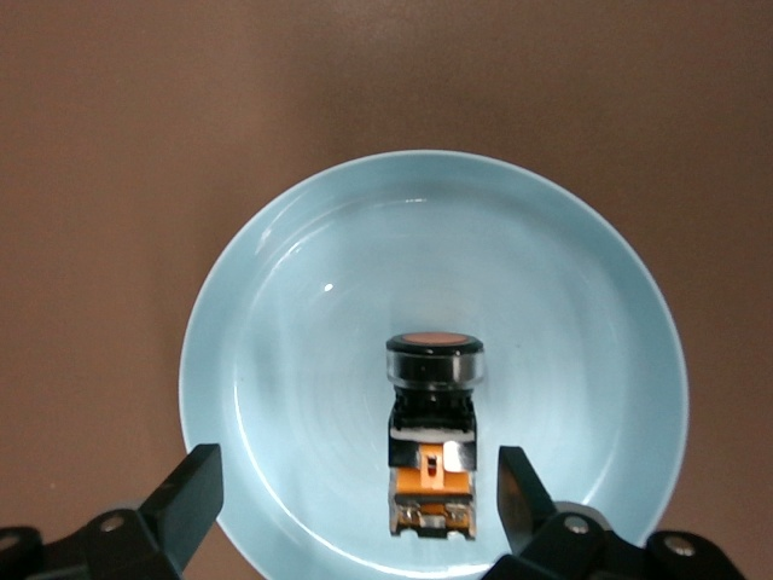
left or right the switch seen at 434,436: right
